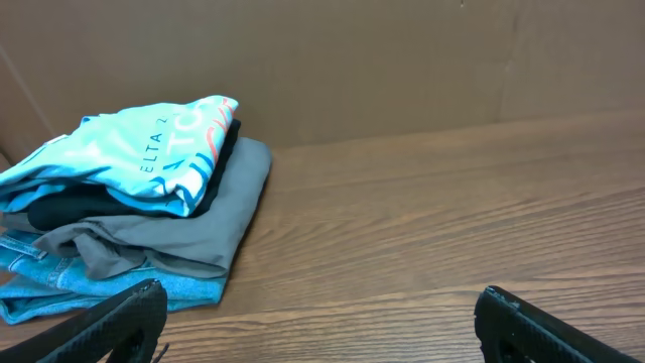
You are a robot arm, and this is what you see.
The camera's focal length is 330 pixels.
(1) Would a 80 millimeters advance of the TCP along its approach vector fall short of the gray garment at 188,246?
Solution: Yes
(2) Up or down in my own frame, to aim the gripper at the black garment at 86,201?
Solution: down
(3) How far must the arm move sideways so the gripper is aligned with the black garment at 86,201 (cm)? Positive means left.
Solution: 23.3
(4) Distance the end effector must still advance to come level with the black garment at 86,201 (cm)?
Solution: 20.7
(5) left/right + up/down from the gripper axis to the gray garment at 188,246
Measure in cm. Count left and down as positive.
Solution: 12.8, 11.9
